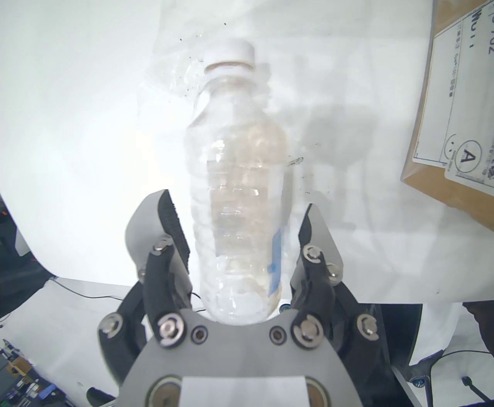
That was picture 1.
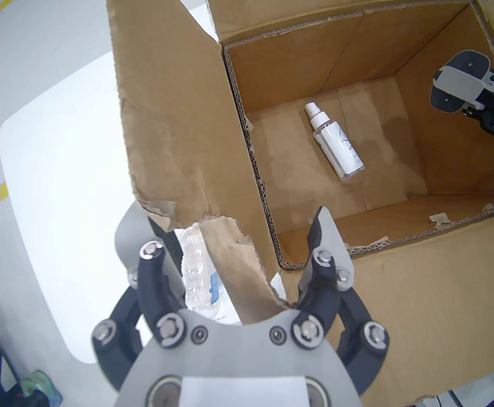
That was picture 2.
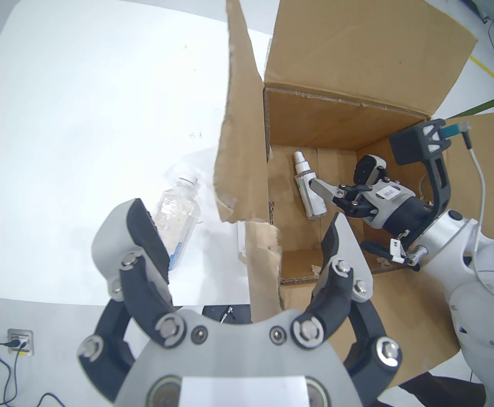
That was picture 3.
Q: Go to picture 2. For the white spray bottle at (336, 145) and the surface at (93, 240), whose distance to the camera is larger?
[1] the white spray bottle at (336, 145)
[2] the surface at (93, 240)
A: 2
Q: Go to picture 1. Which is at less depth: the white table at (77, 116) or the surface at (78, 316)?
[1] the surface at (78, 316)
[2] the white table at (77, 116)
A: 2
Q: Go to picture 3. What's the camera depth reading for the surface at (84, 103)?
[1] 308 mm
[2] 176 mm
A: 1
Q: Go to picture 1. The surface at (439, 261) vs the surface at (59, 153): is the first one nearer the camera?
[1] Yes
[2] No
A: 1
